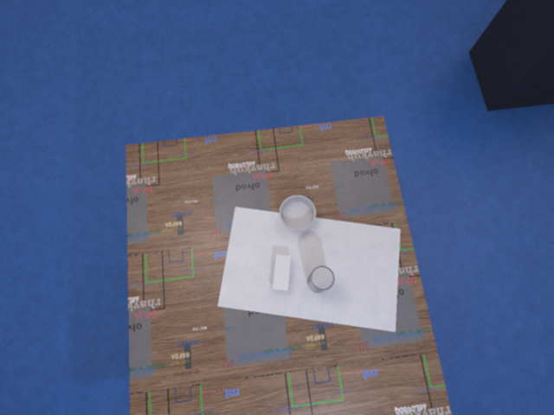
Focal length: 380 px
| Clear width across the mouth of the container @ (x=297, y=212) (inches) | 4.1 |
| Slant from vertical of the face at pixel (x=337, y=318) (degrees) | 89 |
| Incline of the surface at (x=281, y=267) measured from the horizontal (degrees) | 0 |
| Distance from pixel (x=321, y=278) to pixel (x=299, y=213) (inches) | 9.8 |
